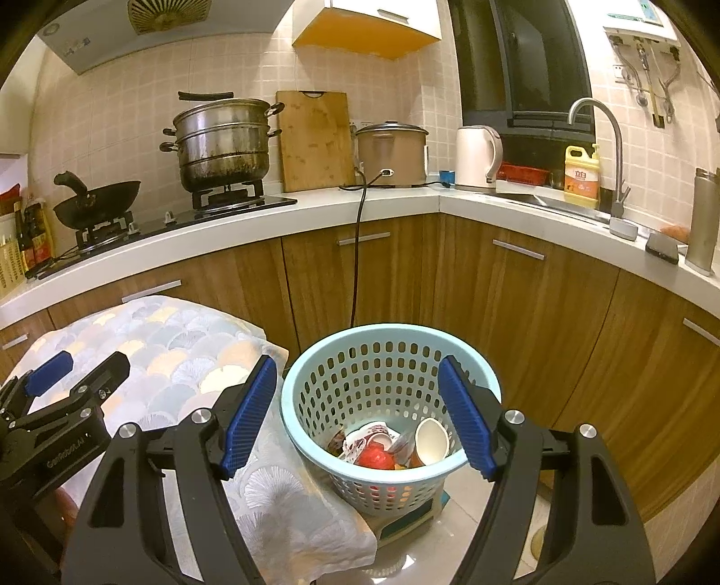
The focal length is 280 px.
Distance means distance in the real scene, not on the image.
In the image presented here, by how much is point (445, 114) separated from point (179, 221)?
3.959 feet

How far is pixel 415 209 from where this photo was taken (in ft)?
2.279

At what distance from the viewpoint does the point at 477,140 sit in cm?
77.9

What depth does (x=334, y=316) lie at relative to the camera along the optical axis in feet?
2.296

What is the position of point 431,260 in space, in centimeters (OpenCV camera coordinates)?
(21.6, -9.8, 80.7)

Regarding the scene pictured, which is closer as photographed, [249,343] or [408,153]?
[249,343]

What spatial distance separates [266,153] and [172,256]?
0.429m

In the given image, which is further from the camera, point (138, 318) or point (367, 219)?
point (367, 219)

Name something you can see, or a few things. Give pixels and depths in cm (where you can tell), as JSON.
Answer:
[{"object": "cloth", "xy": [171, 351], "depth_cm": 29.0}, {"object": "white kettle", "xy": [476, 157], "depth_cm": 80.7}, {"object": "crumpled printed wrapper", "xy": [364, 439]}, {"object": "yellow detergent bottle", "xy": [581, 176], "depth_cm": 67.4}, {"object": "basket", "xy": [341, 355], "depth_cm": 42.3}, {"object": "white paper cup", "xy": [431, 441], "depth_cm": 38.5}]

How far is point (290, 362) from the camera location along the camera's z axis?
2.242 ft

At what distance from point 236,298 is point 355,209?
326mm

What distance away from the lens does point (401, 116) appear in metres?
1.137

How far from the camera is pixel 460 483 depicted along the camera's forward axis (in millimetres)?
729

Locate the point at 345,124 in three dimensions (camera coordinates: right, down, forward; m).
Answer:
(-0.058, -0.728, 1.040)

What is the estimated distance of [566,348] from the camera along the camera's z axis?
487 millimetres

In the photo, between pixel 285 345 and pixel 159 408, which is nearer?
pixel 159 408

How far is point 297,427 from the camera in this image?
26.2 cm

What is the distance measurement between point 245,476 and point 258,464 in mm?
16
